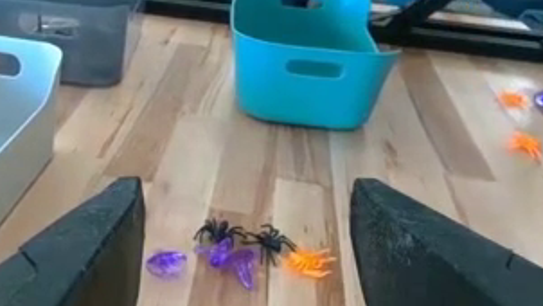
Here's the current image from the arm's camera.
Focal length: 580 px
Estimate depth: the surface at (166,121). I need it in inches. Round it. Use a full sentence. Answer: From the lens, the surface at (166,121) is about 20 inches away.
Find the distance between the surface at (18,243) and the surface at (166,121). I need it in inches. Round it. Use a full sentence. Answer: The distance of the surface at (18,243) from the surface at (166,121) is about 7 inches.
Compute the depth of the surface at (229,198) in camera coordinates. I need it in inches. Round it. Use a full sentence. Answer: In camera coordinates, the surface at (229,198) has a depth of 16 inches.
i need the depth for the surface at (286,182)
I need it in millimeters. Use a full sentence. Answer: The distance between the lens and the surface at (286,182) is 445 millimeters.
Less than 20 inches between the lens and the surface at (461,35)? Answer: No
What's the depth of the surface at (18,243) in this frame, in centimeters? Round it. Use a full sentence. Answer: Measured from the camera, the surface at (18,243) is 34 centimeters away.
